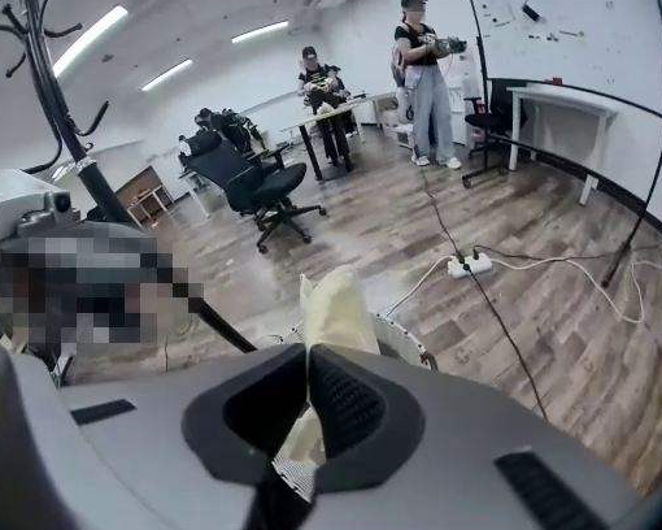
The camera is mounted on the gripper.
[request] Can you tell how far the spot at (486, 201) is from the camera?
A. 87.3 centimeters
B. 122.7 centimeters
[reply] B
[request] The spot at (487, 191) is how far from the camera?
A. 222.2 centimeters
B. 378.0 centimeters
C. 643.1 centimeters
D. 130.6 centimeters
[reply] D
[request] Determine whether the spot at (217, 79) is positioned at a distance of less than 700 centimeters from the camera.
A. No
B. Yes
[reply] B
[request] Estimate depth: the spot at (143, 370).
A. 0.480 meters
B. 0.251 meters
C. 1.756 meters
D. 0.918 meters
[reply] D
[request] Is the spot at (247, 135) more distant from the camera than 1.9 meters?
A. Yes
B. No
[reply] A
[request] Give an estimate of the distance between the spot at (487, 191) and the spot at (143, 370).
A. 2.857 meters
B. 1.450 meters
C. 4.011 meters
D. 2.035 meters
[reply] A
